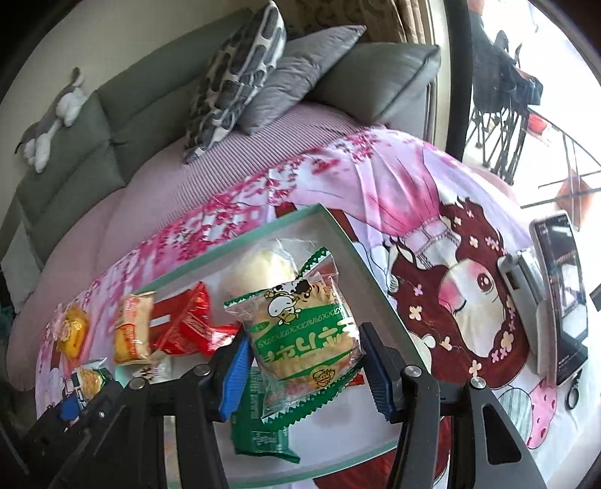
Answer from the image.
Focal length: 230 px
- Of the spot at x=418, y=253 and the spot at x=413, y=360, which sits deeper in the scene?
- The spot at x=418, y=253
- what's the real distance the spot at x=357, y=165 to the spot at x=122, y=152
- 0.955 metres
- Determine the additional camera distance of the spot at x=122, y=152 over the spot at x=357, y=165.
- 0.332 metres
- Identify the one closer to the camera: the spot at x=448, y=379 or the spot at x=333, y=230.
- The spot at x=448, y=379
- Tell me how far into the scene the spot at x=317, y=302 sits, measured from the camera.
- 0.104 metres
